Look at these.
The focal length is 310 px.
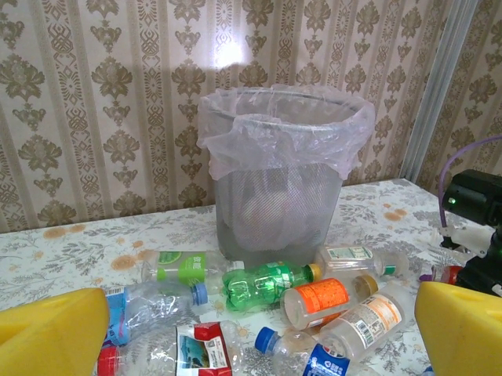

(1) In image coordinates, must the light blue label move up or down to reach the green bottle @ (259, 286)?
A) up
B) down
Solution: A
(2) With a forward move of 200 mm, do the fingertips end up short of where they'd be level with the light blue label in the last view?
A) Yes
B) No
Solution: B
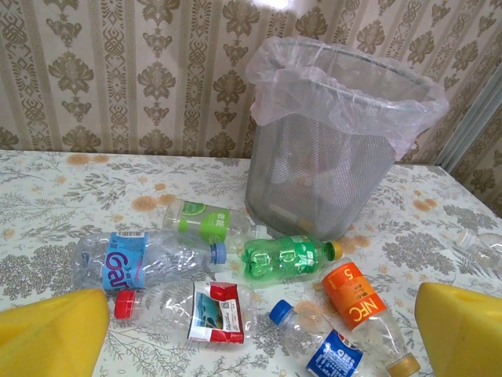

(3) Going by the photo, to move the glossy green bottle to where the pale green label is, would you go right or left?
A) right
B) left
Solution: B
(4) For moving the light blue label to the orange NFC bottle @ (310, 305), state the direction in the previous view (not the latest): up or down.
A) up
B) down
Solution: A
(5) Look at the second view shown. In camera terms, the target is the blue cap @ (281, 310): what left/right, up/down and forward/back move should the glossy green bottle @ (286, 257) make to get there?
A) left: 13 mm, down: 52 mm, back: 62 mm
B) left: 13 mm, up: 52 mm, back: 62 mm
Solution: A
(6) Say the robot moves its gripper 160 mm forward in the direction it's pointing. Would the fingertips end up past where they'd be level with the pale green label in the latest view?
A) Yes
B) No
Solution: B
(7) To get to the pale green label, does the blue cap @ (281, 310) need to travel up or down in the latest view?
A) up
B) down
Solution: A
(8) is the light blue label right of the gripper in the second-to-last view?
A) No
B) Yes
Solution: B
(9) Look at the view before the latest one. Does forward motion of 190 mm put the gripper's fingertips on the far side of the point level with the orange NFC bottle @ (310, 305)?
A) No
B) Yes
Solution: A
